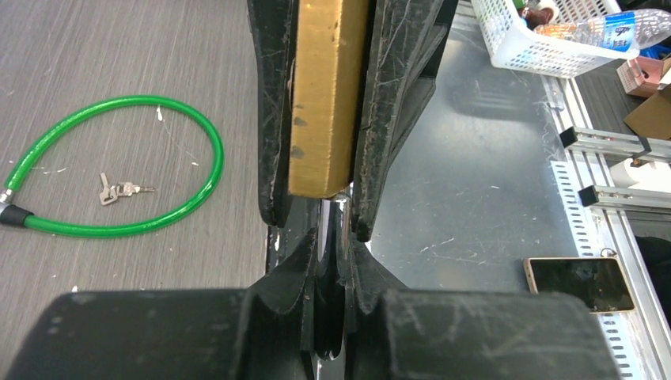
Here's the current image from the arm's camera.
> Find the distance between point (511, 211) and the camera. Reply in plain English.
Point (511, 211) lies at roughly 20.4 in from the camera.
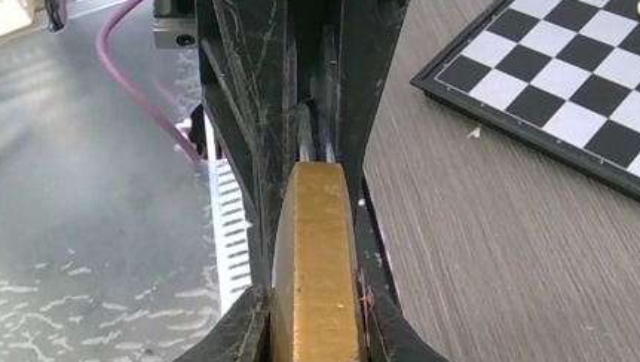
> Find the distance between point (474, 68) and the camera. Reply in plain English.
Point (474, 68) lies at roughly 21.8 in from the camera.
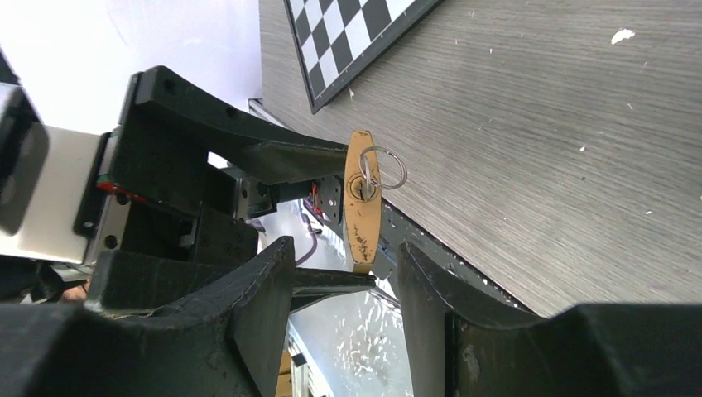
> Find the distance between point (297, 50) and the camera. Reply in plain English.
Point (297, 50) lies at roughly 18.6 in from the camera.
